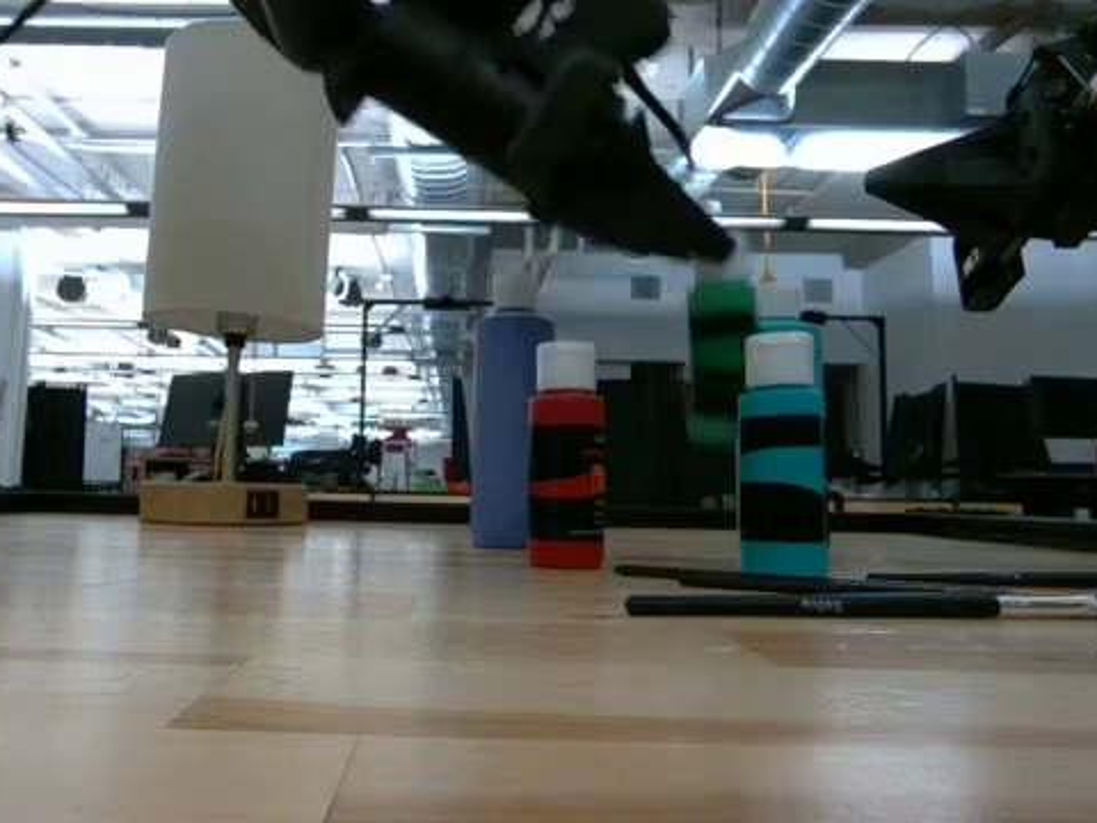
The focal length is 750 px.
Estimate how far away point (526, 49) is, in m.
0.348
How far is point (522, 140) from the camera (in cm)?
28.8
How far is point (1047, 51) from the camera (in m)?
0.397
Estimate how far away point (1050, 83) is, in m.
0.401
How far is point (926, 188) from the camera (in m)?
0.386
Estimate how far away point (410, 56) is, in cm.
35.7
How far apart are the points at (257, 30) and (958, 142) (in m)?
0.377
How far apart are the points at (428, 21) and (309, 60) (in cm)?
8.3
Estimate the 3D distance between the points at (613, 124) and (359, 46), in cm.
13.3
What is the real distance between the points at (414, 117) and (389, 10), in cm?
4.9
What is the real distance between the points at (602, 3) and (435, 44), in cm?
7.8
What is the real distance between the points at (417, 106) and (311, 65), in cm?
8.4
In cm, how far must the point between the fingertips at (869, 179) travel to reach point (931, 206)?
3.4
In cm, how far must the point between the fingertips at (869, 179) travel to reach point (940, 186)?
3.5
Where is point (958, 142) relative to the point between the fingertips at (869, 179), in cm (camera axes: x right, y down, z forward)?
3.5, -1.3, -2.0
